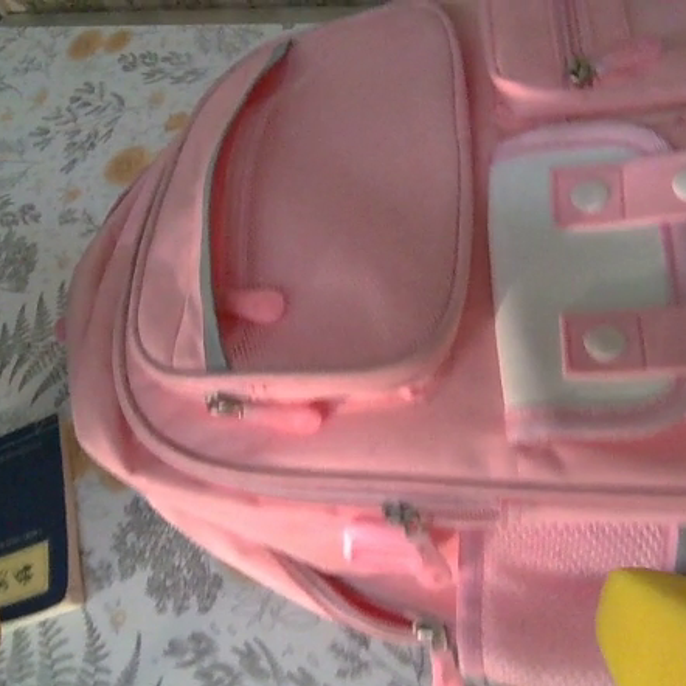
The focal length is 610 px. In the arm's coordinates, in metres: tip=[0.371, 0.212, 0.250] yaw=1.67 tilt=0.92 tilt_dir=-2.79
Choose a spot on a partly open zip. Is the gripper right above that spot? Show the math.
Partly open zip: pixel (387, 598)
Where the gripper would land: (439, 634)
Gap right in the image ≈ -0.021 m
Gap up in the image ≈ 0.015 m
Image right, in the arm's axes = (cos(yaw), sin(yaw)) = (cos(1.67), sin(1.67)) = (-0.099, 0.995)
Image up, in the arm's axes = (-sin(yaw), cos(yaw)) = (-0.995, -0.099)
Move = gap right × image right + gap up × image up = -0.021 × (-0.099, 0.995) + 0.015 × (-0.995, -0.099) = (-0.013, -0.022) m
New position = tip + move = (0.371, 0.212) + (-0.013, -0.022) = (0.358, 0.190) m
Distance to move = √((-0.013)² + (-0.022)²) = 0.026 m
Lined up (within 0.02 m)? 0.026 ≥ 0.02, so no
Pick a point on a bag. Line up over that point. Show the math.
Bag: pixel (410, 280)
Where the gripper would land: (439, 634)
Gap right in the image ≈ 0.015 m (measured parallel to the ground, though from here the point appears left of the landing spot)
Gap up in the image ≈ 0.118 m
Image right, in the arm's axes = (cos(yaw), sin(yaw)) = (cos(1.67), sin(1.67)) = (-0.099, 0.995)
Image up, in the arm's axes = (-sin(yaw), cos(yaw)) = (-0.995, -0.099)
Move = gap right × image right + gap up × image up = 0.015 × (-0.099, 0.995) + 0.118 × (-0.995, -0.099) = (-0.119, 0.003) m
New position = tip + move = (0.371, 0.212) + (-0.119, 0.003) = (0.252, 0.215) m
Distance to move = √((-0.119)² + 0.003²) = 0.119 m
Lined up to begin with (within 0.02 m)? 0.119 ≥ 0.02, so no
